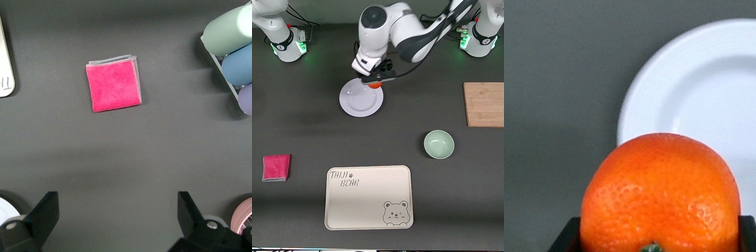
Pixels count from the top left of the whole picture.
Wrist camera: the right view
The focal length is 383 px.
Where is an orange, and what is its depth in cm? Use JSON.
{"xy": [660, 223], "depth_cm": 13.6}
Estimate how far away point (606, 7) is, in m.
0.35
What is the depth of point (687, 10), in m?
0.35
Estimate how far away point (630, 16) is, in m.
0.35
